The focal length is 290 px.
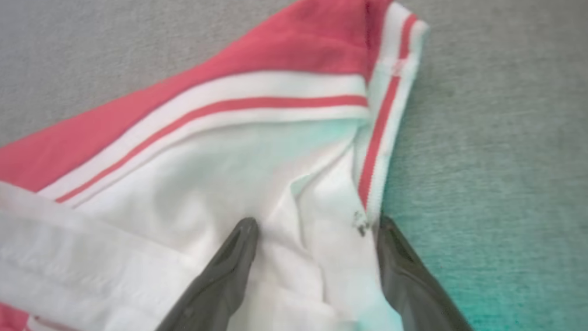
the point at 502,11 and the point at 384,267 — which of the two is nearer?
the point at 384,267

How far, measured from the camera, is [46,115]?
0.510ft

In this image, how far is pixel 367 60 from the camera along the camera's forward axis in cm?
10.4

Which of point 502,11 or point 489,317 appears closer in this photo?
point 489,317

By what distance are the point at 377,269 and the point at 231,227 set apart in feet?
0.174

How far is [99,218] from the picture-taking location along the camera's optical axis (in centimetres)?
11.1

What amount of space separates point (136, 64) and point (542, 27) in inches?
6.83

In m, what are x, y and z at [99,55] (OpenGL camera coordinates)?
(-0.101, 0.057, -0.161)

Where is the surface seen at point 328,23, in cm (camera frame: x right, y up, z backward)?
(1.2, 4.9, -10.6)

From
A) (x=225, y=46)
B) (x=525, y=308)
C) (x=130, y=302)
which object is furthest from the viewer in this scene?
(x=225, y=46)

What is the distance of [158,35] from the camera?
0.154 meters

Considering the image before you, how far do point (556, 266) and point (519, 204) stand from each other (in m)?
0.021

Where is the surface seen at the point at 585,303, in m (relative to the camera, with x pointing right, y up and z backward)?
(0.085, -0.040, -0.072)

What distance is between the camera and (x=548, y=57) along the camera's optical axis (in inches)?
3.83

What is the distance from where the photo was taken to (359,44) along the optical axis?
0.104 m

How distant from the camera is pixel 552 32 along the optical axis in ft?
0.329

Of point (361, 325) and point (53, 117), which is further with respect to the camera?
point (53, 117)

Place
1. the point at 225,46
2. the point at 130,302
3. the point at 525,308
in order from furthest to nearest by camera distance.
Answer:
the point at 225,46, the point at 130,302, the point at 525,308

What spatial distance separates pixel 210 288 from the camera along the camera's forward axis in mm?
73

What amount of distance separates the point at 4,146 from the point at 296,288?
0.175 meters

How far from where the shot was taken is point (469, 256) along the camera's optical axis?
8.4cm

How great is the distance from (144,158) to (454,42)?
0.124 m

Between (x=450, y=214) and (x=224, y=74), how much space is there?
0.302 feet
